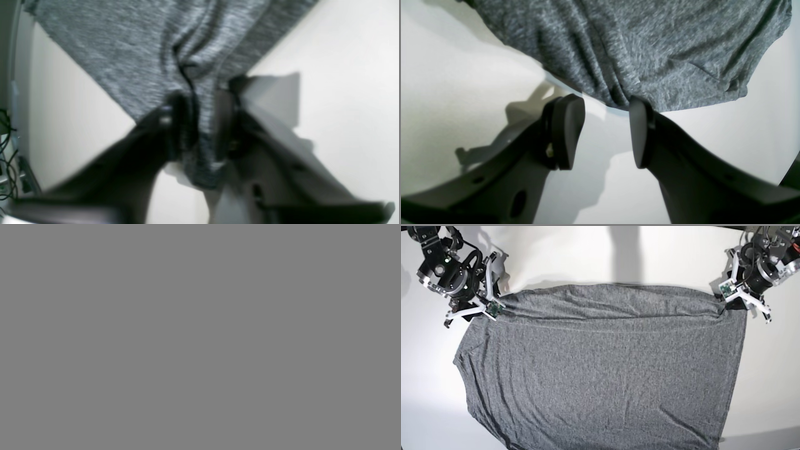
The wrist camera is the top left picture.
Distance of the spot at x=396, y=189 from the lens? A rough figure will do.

0.07 m.

